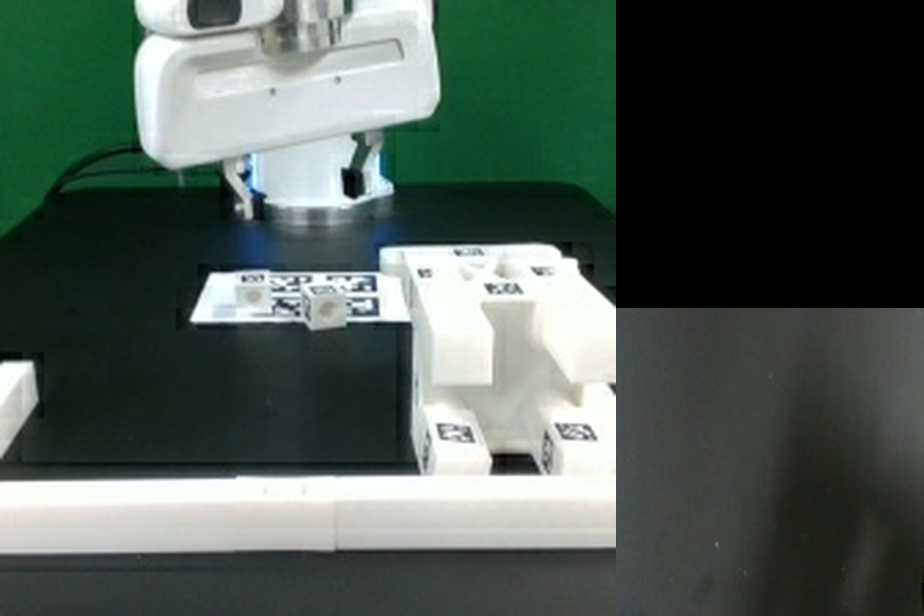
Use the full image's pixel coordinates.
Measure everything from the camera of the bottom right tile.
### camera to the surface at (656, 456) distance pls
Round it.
20cm.

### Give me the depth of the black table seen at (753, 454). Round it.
20cm.

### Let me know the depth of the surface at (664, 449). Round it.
20cm.

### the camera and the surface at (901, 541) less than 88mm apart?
No.

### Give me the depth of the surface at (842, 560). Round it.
21cm.

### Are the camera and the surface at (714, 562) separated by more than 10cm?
Yes.

